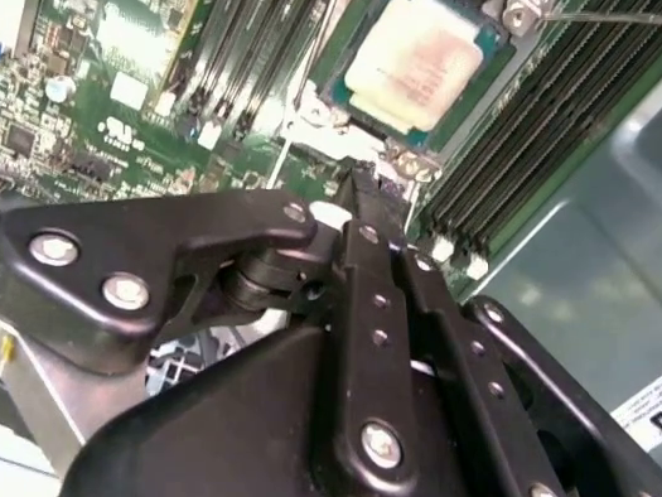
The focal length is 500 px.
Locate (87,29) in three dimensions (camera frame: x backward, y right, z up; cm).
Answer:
(-19.2, -9.5, 8.6)

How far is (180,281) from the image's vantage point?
96 mm

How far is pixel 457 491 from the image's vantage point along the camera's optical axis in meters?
0.072

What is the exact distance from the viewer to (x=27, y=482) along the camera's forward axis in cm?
22.7

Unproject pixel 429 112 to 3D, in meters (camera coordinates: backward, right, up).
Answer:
(-0.202, 0.040, 0.055)

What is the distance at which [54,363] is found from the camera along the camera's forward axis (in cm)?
6.7

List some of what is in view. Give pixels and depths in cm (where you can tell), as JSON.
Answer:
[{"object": "cpu", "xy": [414, 61], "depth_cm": 19.0}, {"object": "thin wire lever", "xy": [629, 19]}]

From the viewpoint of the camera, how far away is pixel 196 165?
22.5 cm

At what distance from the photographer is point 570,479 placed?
96 millimetres

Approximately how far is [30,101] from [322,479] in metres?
0.214

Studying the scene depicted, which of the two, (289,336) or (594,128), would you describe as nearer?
(289,336)

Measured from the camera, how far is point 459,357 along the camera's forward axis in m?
0.090

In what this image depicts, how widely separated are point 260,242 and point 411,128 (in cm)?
12.5

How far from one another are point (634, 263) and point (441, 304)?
10.9cm

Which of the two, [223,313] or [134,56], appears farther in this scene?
[134,56]

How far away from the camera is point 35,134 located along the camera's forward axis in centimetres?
21.7

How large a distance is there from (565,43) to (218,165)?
0.151 m
